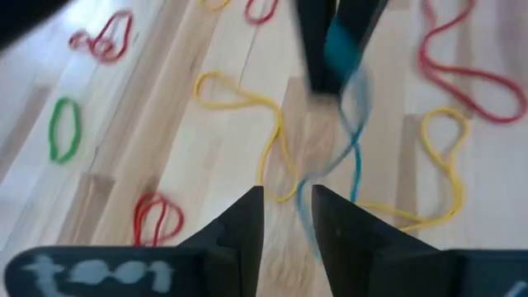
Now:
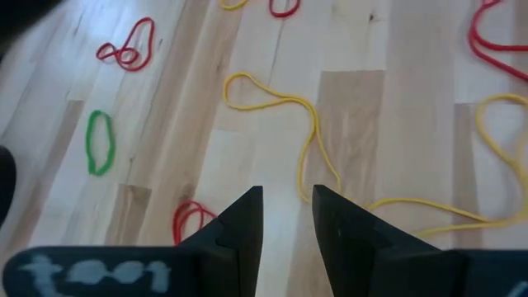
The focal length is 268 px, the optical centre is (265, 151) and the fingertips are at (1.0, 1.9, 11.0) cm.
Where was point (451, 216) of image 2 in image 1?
[393, 217]
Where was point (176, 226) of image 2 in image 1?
[138, 216]
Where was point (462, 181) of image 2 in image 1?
[405, 185]
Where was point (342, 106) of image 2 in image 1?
[305, 111]
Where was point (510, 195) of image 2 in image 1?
[443, 197]
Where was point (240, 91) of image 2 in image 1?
[211, 89]
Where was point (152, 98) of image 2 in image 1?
[123, 90]
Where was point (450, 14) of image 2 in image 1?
[405, 35]
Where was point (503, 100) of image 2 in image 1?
[444, 114]
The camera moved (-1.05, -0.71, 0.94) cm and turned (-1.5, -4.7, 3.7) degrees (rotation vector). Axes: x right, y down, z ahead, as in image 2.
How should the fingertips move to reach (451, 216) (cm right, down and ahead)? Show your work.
Match in image 1: (393, 217)
Lens distortion: small
With the camera's turn undone = (393, 217) rotated by (1.5, 4.7, -3.7) degrees = (424, 203)
Disparity in x = 424 - 451 = -27 px
Pixels from centre = 424 - 265 = 159 px
Depth = (focal length * move right - pixels from centre * move ahead) / disparity = (268 * (-1.05) - 159 * 0.94) / (-27) = (-281.4 - 149.46) / (-27) = -430.86 / (-27) = 16.0 cm
Right of the camera: about 11.3 cm
Down from the camera: about 3.9 cm
Offset = (right, down, depth) - fingertips = (11.3, 3.9, 16.0) - (1.0, 1.9, 11.0) = (10.3, 2.0, 5.0) cm
If I closed now, would that point be between the fingertips? no
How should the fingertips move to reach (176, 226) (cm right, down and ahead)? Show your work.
Match in image 1: (138, 216)
Lens distortion: small
With the camera's turn undone = (138, 216) rotated by (1.5, 4.7, -3.7) degrees = (169, 214)
Disparity in y = 214 - 226 = -12 px
Pixels from centre = 214 - 151 = 63 px
Depth = (focal length * move down - pixels from centre * move ahead) / disparity = (268 * (-0.71) - 63 * 0.94) / (-12) = (-190.28 - 59.22) / (-12) = -249.5 / (-12) = 20.8 cm
Right of the camera = (x - centre x) * depth / focal length = (176 - 265) * 20.8 / 268 = -6.9 cm
Down from the camera = (y - centre y) * depth / focal length = (226 - 151) * 20.8 / 268 = 5.8 cm
Offset = (right, down, depth) - fingertips = (-6.9, 5.8, 20.8) - (1.0, 1.9, 11.0) = (-7.9, 3.9, 9.8) cm
If I closed now, would that point be between the fingertips? no
